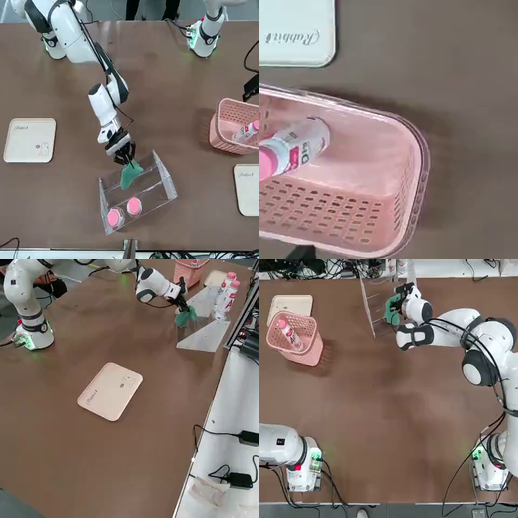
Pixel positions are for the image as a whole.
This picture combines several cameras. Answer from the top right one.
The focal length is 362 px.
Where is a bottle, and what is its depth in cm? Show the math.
Position in the image: (284, 150)
Opposite edges: (275, 132), (294, 169)
Apparent size = √((294 − 275)² + (169 − 132)²) = 42 px
Real size ≈ 5.4 cm
Distance from the camera = focal length × real size / apparent size = 362 × 5.4 / 42 = 46.5 cm
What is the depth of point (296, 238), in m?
0.47
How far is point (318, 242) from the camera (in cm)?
47.4
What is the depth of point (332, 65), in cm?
59.9
